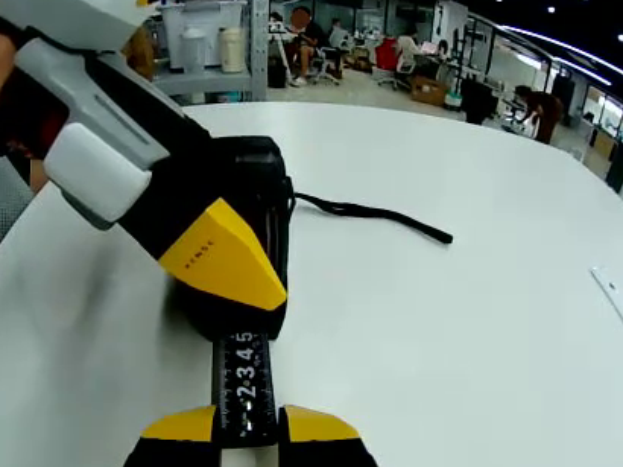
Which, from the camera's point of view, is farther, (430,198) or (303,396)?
(430,198)

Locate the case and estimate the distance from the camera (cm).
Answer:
(259, 172), 13.4 cm

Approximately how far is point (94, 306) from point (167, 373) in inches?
2.56

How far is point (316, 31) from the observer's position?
397.2 cm

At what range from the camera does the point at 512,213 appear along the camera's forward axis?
307 mm

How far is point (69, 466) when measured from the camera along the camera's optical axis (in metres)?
0.078

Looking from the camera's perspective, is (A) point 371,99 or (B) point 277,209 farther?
(A) point 371,99

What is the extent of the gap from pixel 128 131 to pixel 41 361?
0.129 metres

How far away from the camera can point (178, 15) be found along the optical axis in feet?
2.752

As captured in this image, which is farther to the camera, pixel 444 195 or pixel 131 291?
pixel 444 195

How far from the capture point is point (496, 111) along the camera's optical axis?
4217 millimetres

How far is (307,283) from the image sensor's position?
18.9 cm

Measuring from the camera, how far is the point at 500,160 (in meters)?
0.447

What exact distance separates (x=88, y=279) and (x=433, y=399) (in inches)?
8.26

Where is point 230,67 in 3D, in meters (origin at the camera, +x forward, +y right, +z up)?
(0.896, -0.235, 0.528)

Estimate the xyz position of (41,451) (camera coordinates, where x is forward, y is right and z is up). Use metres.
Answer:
(0.078, -0.113, -0.096)

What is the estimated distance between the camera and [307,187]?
0.280m

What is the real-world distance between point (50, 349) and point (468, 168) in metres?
0.462
